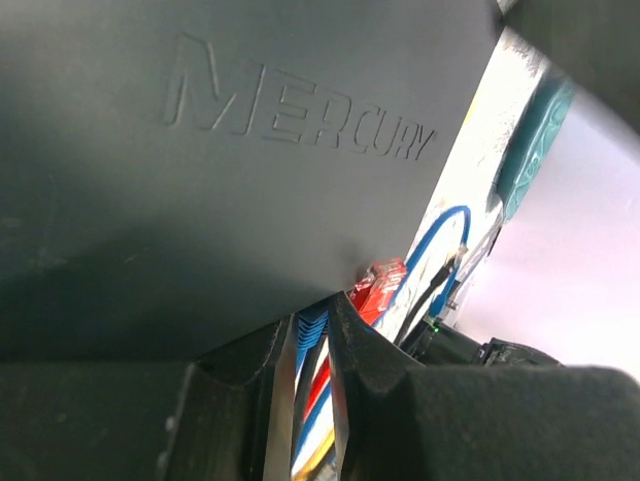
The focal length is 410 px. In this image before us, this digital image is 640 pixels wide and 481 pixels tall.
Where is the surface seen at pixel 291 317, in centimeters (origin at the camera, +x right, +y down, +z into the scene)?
(-0.8, 2.1, 11.0)

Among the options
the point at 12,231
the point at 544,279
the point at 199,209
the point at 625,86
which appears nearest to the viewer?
the point at 12,231

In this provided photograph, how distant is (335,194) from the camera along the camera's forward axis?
10.1 cm

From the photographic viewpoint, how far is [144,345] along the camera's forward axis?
0.221 feet

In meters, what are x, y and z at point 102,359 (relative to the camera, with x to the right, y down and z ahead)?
(-0.033, 0.018, 0.061)

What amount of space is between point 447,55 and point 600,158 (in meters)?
0.54

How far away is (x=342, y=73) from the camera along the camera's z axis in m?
0.08

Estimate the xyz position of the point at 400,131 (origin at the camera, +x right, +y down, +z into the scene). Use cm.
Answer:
(2.3, -3.1, 11.7)

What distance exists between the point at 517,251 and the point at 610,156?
0.20 m

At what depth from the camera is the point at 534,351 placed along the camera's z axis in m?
0.42

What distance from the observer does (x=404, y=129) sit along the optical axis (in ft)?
0.39

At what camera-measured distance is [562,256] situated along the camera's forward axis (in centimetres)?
63.4

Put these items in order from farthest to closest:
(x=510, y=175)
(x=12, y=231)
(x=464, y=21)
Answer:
(x=510, y=175) → (x=464, y=21) → (x=12, y=231)

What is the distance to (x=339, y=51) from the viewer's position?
0.242ft

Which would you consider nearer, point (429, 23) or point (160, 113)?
point (160, 113)

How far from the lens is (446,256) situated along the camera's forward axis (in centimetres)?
39.1

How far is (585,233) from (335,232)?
624 mm

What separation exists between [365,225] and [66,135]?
0.10 metres

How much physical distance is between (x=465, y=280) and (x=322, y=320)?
0.52 metres

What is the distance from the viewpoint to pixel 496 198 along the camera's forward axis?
0.51 m

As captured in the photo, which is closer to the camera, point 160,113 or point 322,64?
point 160,113
